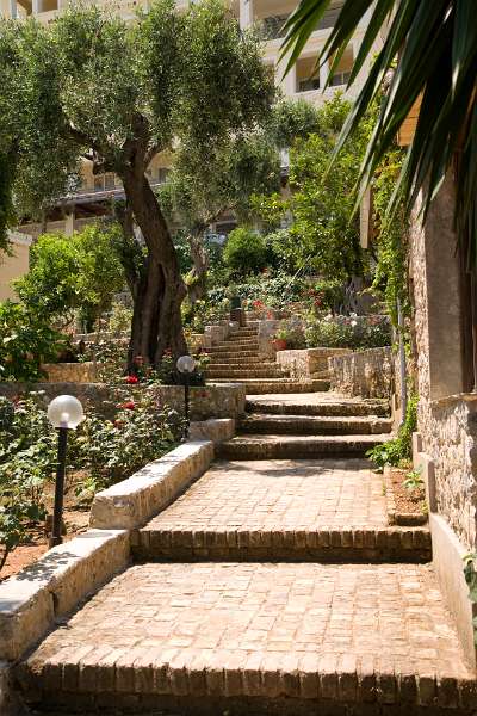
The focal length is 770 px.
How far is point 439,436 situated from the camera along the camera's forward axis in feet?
16.4

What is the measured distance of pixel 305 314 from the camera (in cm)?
1933

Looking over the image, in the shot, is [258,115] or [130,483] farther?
[258,115]

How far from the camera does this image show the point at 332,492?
7164 mm

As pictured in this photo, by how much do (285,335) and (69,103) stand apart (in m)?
8.08

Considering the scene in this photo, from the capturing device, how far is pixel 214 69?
35.3ft

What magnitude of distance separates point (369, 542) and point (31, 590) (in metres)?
2.54

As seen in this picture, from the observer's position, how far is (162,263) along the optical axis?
11930 mm

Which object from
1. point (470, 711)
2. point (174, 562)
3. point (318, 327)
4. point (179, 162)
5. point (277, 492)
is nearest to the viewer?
point (470, 711)

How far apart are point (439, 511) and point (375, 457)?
2766 millimetres

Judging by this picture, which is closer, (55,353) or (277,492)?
(277,492)

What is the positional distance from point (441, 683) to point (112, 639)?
1.79 meters

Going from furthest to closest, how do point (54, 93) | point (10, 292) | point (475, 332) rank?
1. point (10, 292)
2. point (54, 93)
3. point (475, 332)

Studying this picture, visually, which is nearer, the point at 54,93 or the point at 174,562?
the point at 174,562

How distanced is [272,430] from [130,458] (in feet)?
8.84

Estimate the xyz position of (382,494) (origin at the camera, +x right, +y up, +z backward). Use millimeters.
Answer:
(1302, -1237, -6980)

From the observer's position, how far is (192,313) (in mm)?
21797

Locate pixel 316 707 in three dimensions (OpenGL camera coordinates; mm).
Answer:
(388, -1732, -3826)

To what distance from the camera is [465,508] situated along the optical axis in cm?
404

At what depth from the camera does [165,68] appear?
34.2ft

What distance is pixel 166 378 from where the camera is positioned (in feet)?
37.2

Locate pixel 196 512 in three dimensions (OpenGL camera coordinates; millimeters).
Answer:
(-365, -1331, -6641)

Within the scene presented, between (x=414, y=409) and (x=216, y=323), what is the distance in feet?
42.4
